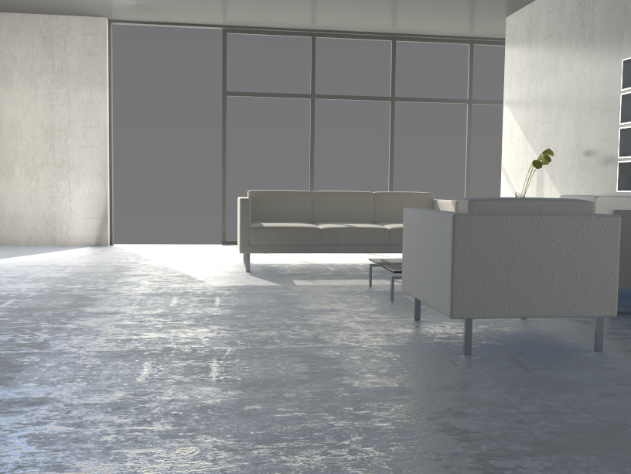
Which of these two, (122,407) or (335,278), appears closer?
(122,407)

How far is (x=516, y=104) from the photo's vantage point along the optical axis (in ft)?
22.8

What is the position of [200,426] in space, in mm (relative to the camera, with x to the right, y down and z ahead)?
(-333, 548, 1996)

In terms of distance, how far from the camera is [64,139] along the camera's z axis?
753 centimetres

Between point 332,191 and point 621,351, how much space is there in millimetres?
3525

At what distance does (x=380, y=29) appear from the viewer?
7.86 meters

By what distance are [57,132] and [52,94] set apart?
41 cm

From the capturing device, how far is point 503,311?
2.87 m

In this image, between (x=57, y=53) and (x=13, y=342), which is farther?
(x=57, y=53)

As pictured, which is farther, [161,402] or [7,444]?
[161,402]

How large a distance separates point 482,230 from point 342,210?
339 centimetres

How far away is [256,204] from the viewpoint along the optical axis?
6.08 metres

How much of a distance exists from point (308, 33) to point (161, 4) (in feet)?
5.92

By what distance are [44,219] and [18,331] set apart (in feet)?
15.3

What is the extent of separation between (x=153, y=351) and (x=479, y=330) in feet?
5.15

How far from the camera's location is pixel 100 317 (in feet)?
11.8

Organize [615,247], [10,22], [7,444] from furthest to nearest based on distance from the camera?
1. [10,22]
2. [615,247]
3. [7,444]

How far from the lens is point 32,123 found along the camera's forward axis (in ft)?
24.5

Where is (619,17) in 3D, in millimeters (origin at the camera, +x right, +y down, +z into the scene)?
(2292, -1655, 5141)

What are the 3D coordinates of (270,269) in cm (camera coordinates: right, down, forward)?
(-38, 27, 575)

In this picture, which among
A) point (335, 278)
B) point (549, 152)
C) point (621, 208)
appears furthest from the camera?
point (549, 152)

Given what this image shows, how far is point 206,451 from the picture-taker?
1.81 metres

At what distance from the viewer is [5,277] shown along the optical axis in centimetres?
504
